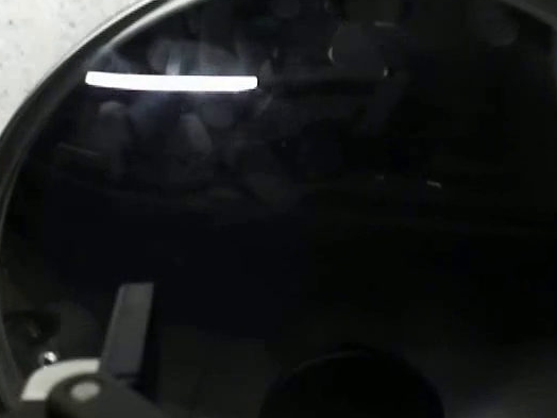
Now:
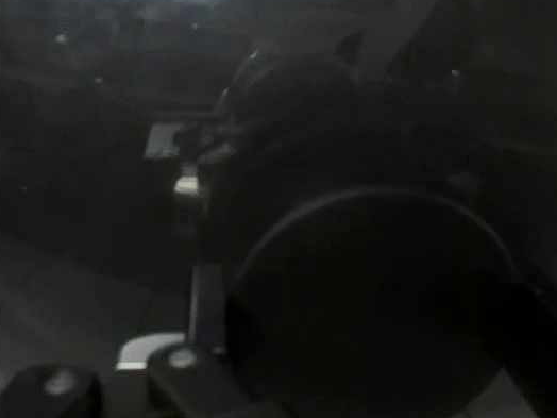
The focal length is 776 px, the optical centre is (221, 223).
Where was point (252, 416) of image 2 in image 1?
on the gripper
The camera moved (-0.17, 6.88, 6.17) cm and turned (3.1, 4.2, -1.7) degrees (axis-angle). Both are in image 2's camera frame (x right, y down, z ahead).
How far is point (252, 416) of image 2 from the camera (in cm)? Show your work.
Match in image 1: it moves with the camera, so can't triangulate
Depth ~ 9.7 cm
